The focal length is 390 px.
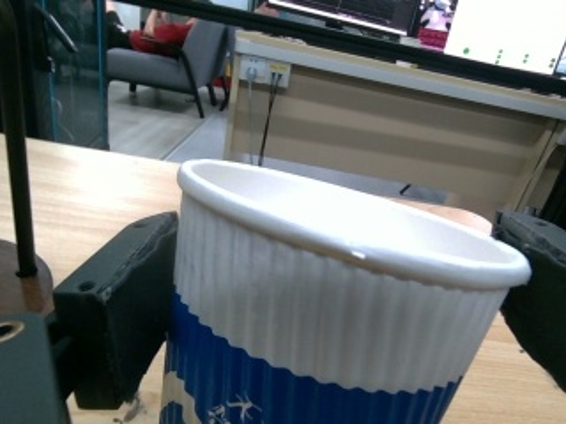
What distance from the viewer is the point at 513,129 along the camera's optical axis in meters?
1.393

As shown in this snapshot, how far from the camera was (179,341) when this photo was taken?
73 millimetres

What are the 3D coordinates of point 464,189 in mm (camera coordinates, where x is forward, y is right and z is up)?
(1509, 732, 89)

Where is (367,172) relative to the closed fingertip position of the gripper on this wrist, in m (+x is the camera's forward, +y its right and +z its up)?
(1.379, 0.316, 0.162)

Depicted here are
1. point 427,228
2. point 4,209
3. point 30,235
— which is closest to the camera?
point 427,228

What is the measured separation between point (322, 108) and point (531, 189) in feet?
2.875

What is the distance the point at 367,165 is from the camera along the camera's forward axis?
147.9cm

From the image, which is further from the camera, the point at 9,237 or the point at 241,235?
the point at 9,237

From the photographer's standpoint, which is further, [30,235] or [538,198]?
[538,198]

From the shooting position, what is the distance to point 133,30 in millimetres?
3127

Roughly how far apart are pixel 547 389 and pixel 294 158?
1.330 meters

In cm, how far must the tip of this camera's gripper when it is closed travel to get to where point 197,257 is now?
5.4

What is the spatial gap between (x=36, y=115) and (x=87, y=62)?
45.4 cm

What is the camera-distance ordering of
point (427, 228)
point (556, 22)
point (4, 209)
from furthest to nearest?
point (556, 22)
point (4, 209)
point (427, 228)

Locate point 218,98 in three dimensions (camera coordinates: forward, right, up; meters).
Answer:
(3.708, -0.610, 1.091)

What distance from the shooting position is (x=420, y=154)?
1.454 m

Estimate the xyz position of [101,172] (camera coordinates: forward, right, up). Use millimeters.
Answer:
(321, -147, 33)

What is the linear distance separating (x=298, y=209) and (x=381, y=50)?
959mm

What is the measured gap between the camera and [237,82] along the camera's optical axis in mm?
1352

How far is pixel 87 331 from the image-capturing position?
0.218 feet

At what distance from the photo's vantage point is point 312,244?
53 millimetres

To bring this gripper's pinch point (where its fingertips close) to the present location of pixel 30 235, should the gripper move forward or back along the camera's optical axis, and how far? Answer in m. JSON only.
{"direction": "forward", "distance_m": 0.061}

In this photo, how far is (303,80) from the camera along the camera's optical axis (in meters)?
1.351

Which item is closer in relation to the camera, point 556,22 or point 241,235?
point 241,235

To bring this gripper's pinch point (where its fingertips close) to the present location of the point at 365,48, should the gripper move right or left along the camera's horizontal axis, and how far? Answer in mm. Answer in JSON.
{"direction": "right", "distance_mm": 191}
